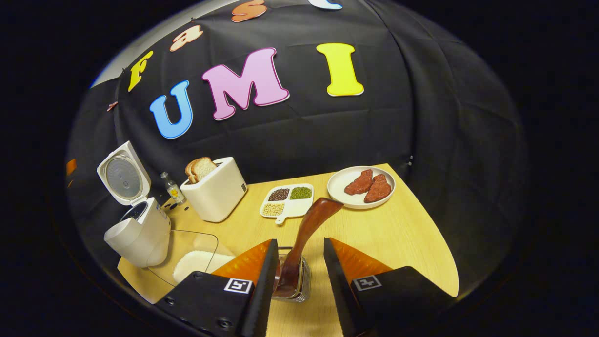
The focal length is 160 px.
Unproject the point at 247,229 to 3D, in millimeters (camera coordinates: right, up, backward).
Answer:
(-143, -189, -383)

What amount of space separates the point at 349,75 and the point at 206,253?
0.838m

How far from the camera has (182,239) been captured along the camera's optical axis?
275mm

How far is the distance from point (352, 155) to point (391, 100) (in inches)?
13.73

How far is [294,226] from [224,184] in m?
0.274

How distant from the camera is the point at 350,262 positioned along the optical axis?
8.8cm

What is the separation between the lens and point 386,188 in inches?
14.75

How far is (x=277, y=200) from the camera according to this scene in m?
0.464

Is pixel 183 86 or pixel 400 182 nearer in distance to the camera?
pixel 400 182

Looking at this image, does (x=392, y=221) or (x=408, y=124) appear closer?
(x=392, y=221)

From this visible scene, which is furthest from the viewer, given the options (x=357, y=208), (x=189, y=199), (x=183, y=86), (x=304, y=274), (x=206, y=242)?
(x=183, y=86)

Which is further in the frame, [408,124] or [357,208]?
[408,124]

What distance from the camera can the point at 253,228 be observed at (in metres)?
0.381

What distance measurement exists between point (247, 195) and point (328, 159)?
382mm

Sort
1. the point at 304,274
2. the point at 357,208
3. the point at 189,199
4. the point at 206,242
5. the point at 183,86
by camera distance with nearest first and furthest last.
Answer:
the point at 304,274 < the point at 206,242 < the point at 357,208 < the point at 189,199 < the point at 183,86

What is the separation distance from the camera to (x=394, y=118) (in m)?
0.583

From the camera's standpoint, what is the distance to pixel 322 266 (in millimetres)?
234

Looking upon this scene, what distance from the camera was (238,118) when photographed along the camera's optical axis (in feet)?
2.006

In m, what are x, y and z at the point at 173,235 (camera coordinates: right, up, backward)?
(-0.317, -0.190, -0.260)

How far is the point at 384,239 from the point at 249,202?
16.92 inches

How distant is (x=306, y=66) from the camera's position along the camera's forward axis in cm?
50.3

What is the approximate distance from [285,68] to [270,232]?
0.658m

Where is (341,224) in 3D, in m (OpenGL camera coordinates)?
(0.096, -0.144, -0.328)
